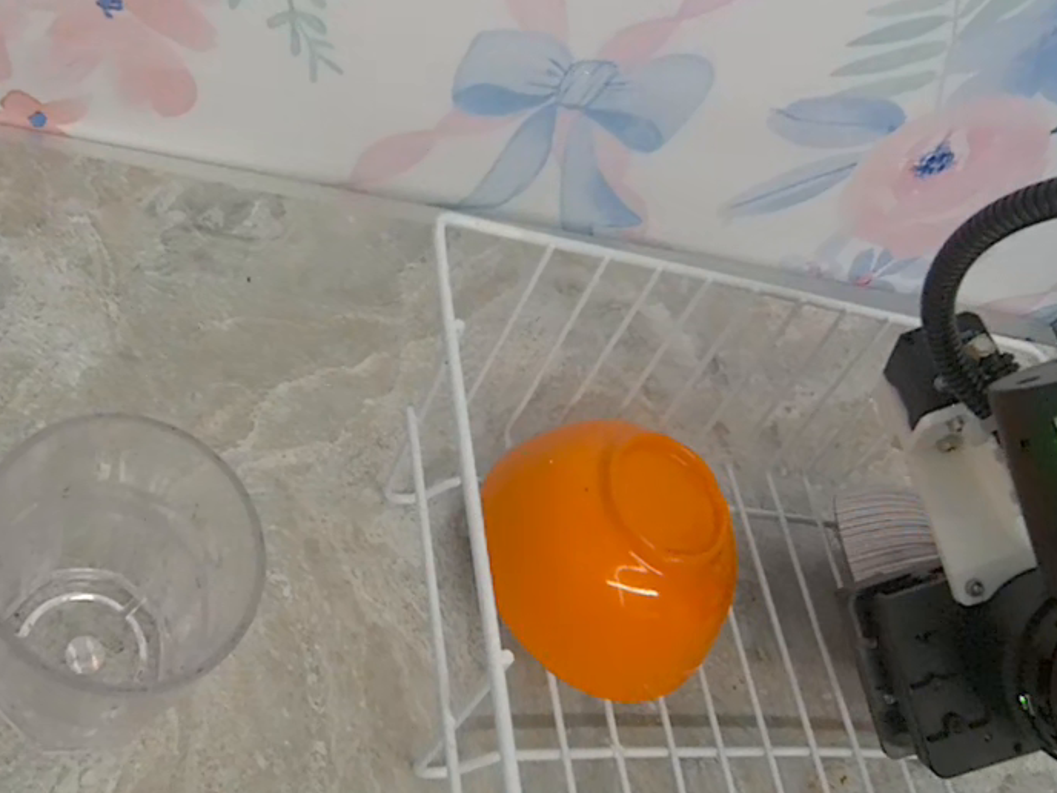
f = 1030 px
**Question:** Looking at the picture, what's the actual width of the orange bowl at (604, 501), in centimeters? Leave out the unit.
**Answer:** 9.7

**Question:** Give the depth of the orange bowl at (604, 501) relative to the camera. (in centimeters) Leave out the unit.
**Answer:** 39.9

